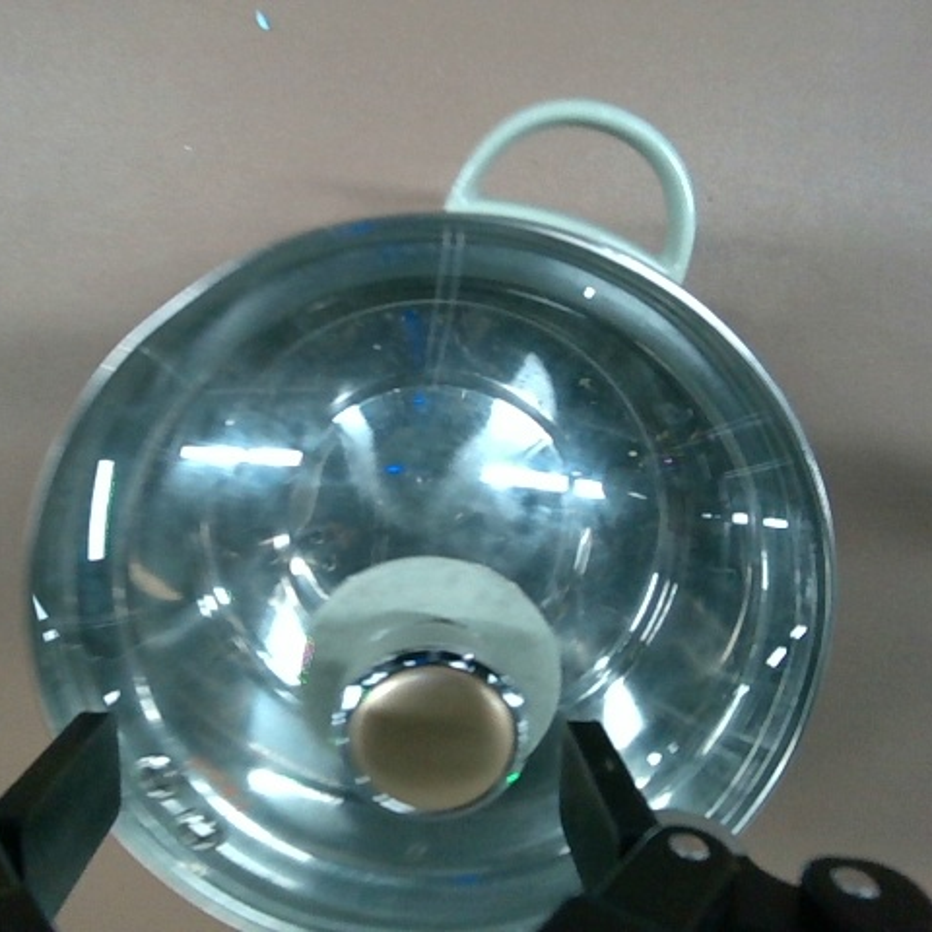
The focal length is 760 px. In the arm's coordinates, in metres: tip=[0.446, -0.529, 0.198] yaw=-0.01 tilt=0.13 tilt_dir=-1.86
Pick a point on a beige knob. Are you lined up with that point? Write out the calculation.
Beige knob: pixel (432, 732)
Going straight down, the gripper lands at: (342, 751)
Gap right in the picture ≈ 0.020 m
Gap up in the picture ≈ 0.005 m
Picture right, in the arm's axes = (cos(yaw), sin(yaw)) = (cos(-0.01), sin(-0.01)) = (1.000, -0.010)
Picture up, in the arm's axes = (-sin(yaw), cos(yaw)) = (0.010, 1.000)
Move = gap right · picture right + gap up · picture up = 0.020 · (1.000, -0.010) + 0.005 · (0.010, 1.000) = (0.020, 0.005) m
Target = tip + move = (0.446, -0.529) + (0.020, 0.005) = (0.466, -0.524) m
Length of the move = √(0.020² + 0.005²) = 0.021 m
Lined up (within 0.02 m)? 0.021 ≥ 0.02, so no
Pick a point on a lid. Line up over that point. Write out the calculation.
Lid: pixel (484, 412)
Going straight down, the gripper lands at: (342, 751)
Gap right in the picture ≈ 0.043 m
Gap up in the picture ≈ 0.054 m
Picture right, in the arm's axes = (cos(yaw), sin(yaw)) = (cos(-0.01), sin(-0.01)) = (1.000, -0.010)
Picture up, in the arm's axes = (-sin(yaw), cos(yaw)) = (0.010, 1.000)
Move = gap right · picture right + gap up · picture up = 0.043 · (1.000, -0.010) + 0.054 · (0.010, 1.000) = (0.044, 0.054) m
Target = tip + move = (0.446, -0.529) + (0.044, 0.054) = (0.490, -0.475) m
Length of the move = √(0.044² + 0.054²) = 0.070 m
Lined up before the move (within 0.02 m)? 0.070 ≥ 0.02, so no
